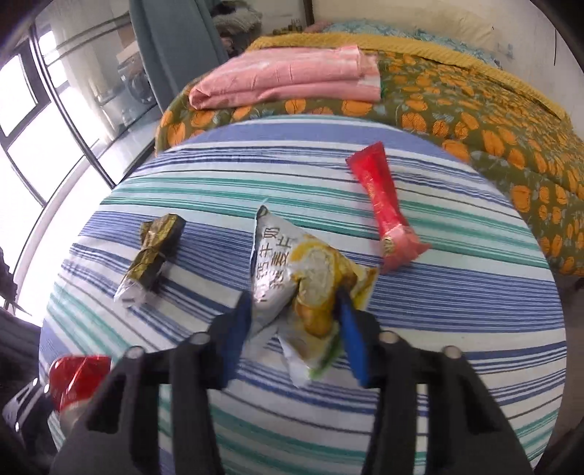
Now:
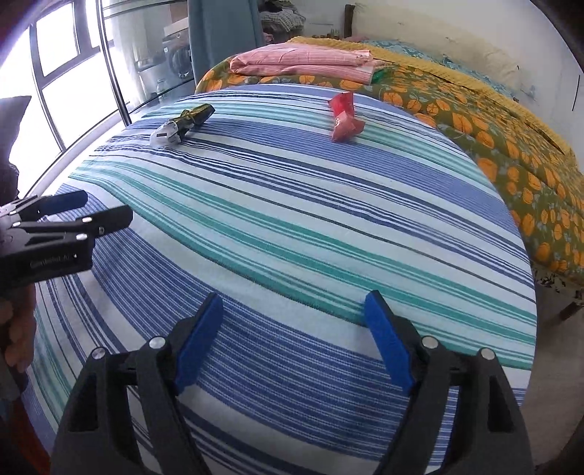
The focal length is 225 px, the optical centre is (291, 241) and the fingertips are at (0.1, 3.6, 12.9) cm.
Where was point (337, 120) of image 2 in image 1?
[388, 234]
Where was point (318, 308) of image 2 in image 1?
out of view
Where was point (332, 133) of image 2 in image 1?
[377, 250]
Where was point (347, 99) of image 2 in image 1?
[383, 169]
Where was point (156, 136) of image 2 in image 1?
[121, 300]
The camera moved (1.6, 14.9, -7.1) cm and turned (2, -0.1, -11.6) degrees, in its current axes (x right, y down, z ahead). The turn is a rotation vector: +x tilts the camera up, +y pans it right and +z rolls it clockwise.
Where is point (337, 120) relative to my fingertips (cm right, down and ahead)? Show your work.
Same point in image 1: (388, 234)
Lens distortion: too large to triangulate
Estimated depth ≈ 21.7 cm
Right of the camera ≈ 5.0 cm
Down from the camera ≈ -13.3 cm
Offset = (right, down, depth) - fingertips = (5.0, -13.3, 21.7) - (0.1, 3.6, 12.9) = (4.9, -16.9, 8.8) cm
Would closing now pinch that exact spot? no
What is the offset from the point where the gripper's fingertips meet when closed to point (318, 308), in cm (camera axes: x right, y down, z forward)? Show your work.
Same point in image 1: out of view, so can't triangulate
Estimated depth ≈ 11.8 cm
Right of the camera = (x - centre x) * depth / focal length = (318 - 291) * 11.8 / 225 = 1.4 cm
Down from the camera = (y - centre y) * depth / focal length = (308 - 241) * 11.8 / 225 = 3.5 cm
Offset = (right, down, depth) - fingertips = (1.4, 3.5, 11.8) - (0.1, 3.6, 12.9) = (1.3, -0.1, -1.1) cm
Would closing now pinch that exact spot? yes
